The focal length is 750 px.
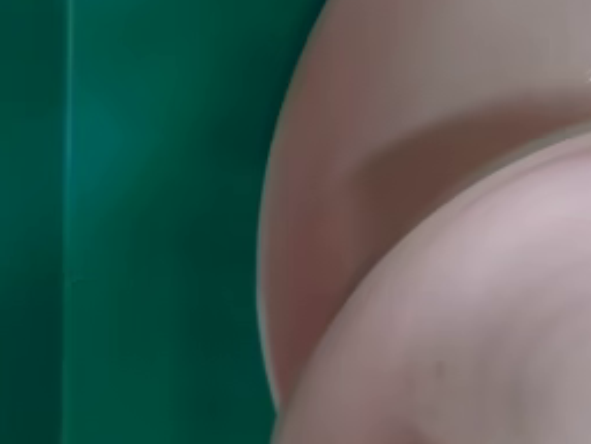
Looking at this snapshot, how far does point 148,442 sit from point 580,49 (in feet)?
0.378

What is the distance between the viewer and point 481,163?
127 mm

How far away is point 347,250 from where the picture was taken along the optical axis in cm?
13.1

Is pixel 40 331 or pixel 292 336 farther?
pixel 40 331

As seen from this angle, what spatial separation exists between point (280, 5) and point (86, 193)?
0.166ft

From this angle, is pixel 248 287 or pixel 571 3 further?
pixel 248 287

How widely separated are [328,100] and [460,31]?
0.025 m

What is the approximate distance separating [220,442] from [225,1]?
0.087 m

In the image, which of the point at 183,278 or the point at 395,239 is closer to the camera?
the point at 395,239

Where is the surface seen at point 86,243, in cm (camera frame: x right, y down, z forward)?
(-3.9, 0.4, 15.4)

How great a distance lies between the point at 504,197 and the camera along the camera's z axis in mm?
126

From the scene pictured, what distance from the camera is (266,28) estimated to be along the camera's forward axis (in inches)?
5.51

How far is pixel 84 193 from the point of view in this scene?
152 millimetres

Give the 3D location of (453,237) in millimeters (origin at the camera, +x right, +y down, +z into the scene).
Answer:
(28, 3, 129)

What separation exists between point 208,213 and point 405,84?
0.046 meters

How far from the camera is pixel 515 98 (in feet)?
0.409

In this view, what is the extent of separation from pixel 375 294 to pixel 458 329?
0.72 inches

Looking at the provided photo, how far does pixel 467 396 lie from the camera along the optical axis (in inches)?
5.41

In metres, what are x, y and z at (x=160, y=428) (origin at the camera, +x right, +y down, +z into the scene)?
(-0.027, 0.043, 0.161)

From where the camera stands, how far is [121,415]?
0.162m

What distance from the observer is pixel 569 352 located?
13.3 cm
